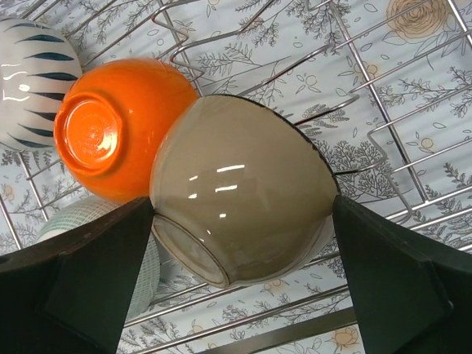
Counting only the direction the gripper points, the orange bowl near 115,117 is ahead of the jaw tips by 0.067 metres.
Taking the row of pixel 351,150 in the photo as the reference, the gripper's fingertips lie below it.
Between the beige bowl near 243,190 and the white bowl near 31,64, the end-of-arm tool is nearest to the beige bowl.
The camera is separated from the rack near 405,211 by 0.232 metres.
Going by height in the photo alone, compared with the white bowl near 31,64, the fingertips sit lower.
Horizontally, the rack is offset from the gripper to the right.
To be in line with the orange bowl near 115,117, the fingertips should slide 0.079 metres to the left.
